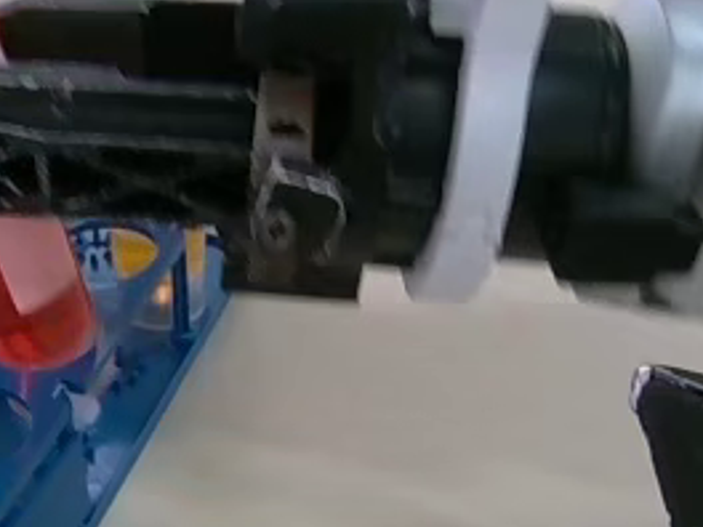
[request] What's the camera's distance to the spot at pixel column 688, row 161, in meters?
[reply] 0.188
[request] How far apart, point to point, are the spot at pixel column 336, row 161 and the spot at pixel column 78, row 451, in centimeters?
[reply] 9.9
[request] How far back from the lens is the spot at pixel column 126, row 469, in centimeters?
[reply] 26.7
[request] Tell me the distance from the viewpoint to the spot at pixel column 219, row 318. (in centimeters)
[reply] 31.7
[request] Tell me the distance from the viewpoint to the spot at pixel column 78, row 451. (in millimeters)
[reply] 233
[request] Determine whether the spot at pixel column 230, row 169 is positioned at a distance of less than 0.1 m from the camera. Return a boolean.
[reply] False
